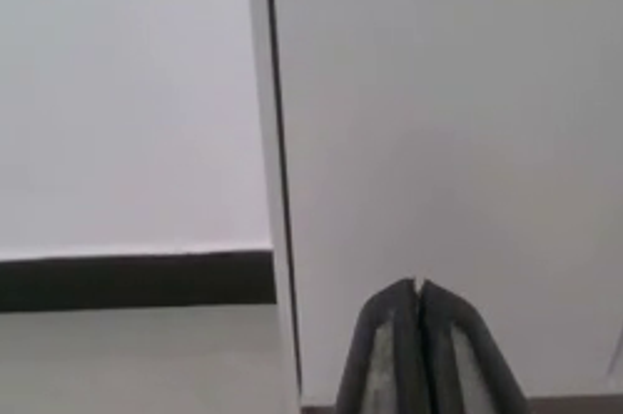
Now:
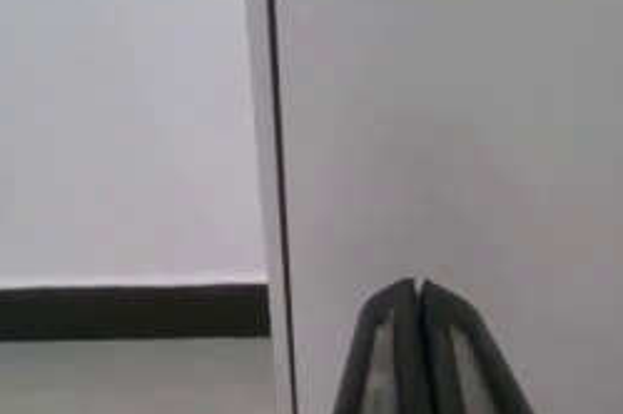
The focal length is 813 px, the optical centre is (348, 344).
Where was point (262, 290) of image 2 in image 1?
[267, 259]
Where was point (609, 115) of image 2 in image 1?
[573, 53]
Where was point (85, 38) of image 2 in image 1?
[95, 16]
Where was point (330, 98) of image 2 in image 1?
[323, 40]
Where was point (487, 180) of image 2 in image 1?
[466, 117]
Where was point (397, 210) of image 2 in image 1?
[386, 147]
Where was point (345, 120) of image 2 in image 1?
[337, 61]
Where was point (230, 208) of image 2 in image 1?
[232, 177]
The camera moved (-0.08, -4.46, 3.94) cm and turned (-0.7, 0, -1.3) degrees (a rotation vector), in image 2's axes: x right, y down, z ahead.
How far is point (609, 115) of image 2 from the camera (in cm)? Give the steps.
Match in image 1: (573, 53)
Lens distortion: small
With the camera's turn undone = (573, 53) rotated by (0.7, 0, 1.3) degrees = (581, 47)
Parallax in y = 47 - 115 = -68 px
Pixels from centre = 47 - 344 = -297 px
Depth = (focal length * move down - pixels from centre * move ahead) / parallax = (813 * (-4.46) - (-297) * 3.94) / (-68) = (-3625.98 - (-1170.18)) / (-68) = -2455.8 / (-68) = 36.1 cm
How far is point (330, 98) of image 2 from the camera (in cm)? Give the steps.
Match in image 1: (323, 40)
Lens distortion: small
With the camera's turn undone = (323, 40) rotated by (0.7, 0, 1.3) degrees = (330, 28)
Parallax in y = 28 - 98 = -70 px
Pixels from centre = 28 - 344 = -316 px
Depth = (focal length * move down - pixels from centre * move ahead) / parallax = (813 * (-4.46) - (-316) * 3.94) / (-70) = (-3625.98 - (-1245.04)) / (-70) = -2380.94 / (-70) = 34.0 cm
